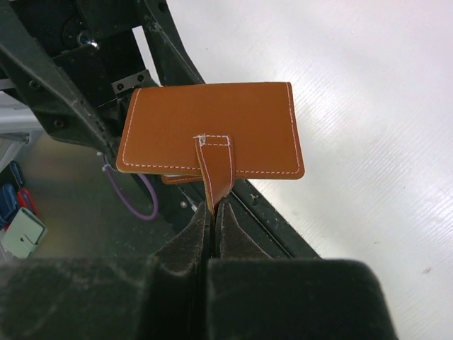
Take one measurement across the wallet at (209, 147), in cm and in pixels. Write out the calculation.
Physical size: about 10.2 cm
Edge pixels: (118, 153), (298, 142)
Apparent size = sqrt((298 - 118)^2 + (153 - 142)^2) = 180 px
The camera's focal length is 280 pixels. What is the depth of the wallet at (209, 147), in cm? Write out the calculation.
Distance from the camera = focal length * physical size / apparent size = 280 * 10.2 / 180 = 15.9 cm
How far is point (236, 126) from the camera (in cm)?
16.3
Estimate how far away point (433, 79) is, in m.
0.348
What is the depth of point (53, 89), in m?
0.162
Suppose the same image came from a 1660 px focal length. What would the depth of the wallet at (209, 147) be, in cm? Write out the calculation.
Distance from the camera = focal length * physical size / apparent size = 1660 * 10.2 / 180 = 94.1 cm
